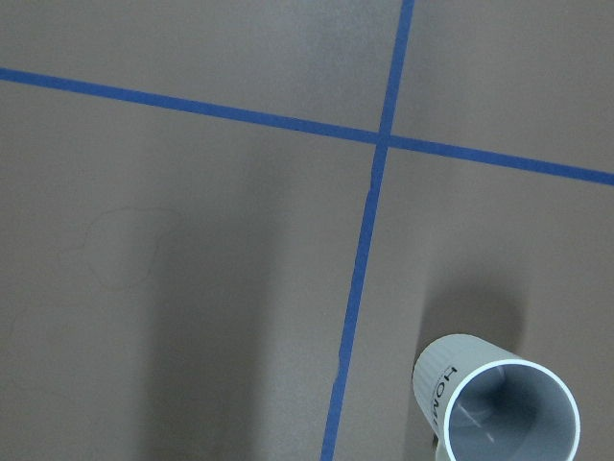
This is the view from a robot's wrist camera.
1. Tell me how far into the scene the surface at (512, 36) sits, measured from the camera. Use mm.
about 371 millimetres
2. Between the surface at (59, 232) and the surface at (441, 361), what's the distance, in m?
about 0.321 metres
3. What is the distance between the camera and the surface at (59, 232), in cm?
about 37.0 centimetres
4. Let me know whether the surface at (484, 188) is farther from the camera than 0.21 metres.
yes
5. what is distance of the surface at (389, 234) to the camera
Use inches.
about 14.5 inches
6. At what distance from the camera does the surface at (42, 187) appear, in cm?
about 37.1 centimetres
